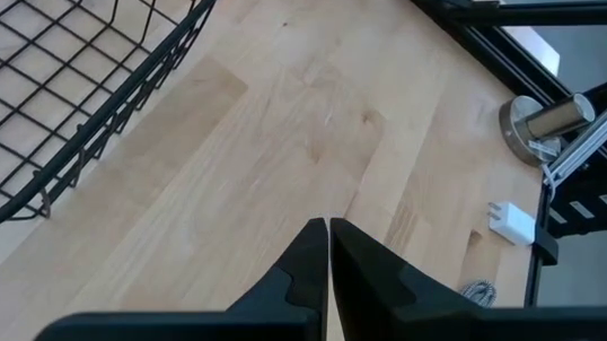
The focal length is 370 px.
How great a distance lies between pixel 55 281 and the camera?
22.7 cm

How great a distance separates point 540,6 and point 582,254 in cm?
195.8

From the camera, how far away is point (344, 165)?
14.14 inches

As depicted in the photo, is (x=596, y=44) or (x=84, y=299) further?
(x=596, y=44)

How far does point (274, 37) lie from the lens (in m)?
0.373

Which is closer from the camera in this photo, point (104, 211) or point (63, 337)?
point (63, 337)

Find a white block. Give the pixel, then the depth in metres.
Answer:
(512,223), 0.407 metres

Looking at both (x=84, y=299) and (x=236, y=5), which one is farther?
(x=236, y=5)

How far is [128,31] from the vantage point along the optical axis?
0.304m

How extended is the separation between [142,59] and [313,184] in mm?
182

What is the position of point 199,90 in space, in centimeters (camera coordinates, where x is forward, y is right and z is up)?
(31.5, -9.1, 7.0)

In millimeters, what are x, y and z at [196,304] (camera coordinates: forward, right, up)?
(260, -77, -96)

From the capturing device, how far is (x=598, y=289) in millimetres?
1873

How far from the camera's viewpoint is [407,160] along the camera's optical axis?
0.398 metres

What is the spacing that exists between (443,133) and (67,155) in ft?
1.308

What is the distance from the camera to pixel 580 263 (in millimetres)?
1880

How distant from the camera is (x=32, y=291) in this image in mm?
220

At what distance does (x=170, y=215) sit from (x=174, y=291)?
5.5 cm
